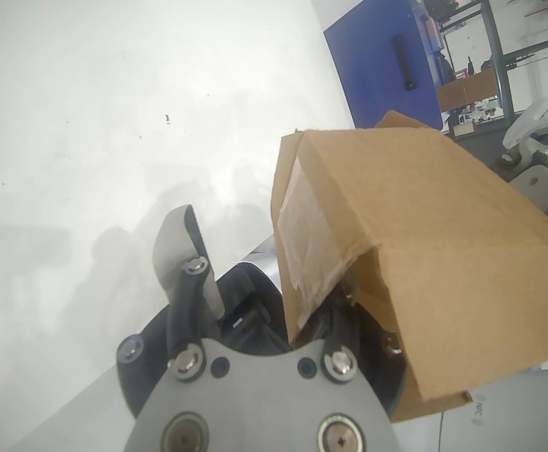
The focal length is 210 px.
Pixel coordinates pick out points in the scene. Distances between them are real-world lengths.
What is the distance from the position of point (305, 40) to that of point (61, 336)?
0.671 metres

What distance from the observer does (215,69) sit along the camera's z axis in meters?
0.299

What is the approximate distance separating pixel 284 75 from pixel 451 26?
544.5 cm

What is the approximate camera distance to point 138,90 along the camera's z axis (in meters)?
0.231

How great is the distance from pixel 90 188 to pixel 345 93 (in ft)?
2.114

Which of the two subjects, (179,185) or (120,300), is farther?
(179,185)

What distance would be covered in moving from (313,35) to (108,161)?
0.567 metres

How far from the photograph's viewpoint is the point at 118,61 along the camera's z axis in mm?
218

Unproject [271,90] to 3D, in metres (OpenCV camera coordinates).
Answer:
(0.010, -0.253, 0.374)

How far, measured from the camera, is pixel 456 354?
0.171 feet

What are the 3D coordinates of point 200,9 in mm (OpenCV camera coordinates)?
(-100, -331, 289)

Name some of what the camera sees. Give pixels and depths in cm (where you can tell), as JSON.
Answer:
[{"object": "cardboard box", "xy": [466, 87], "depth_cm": 58.3}, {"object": "metal rack", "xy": [496, 47]}]

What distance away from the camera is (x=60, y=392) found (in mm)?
166

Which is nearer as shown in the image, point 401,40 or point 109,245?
point 109,245

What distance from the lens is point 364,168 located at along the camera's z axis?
0.281ft

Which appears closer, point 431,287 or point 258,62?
point 431,287

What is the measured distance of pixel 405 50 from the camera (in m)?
0.488

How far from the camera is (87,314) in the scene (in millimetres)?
187
